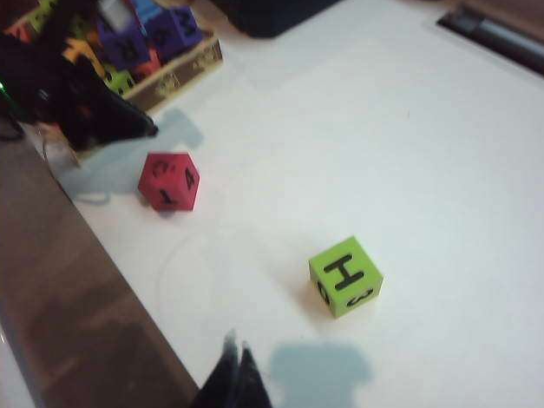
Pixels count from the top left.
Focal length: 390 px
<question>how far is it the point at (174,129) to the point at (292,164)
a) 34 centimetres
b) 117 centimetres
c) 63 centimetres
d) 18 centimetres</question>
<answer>d</answer>
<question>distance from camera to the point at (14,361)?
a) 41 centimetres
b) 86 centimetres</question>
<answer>a</answer>
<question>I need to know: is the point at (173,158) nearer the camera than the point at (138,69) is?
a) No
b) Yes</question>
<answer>b</answer>
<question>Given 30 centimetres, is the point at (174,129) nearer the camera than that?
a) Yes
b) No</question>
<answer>b</answer>
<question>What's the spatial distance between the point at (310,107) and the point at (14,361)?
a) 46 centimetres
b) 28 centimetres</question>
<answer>a</answer>
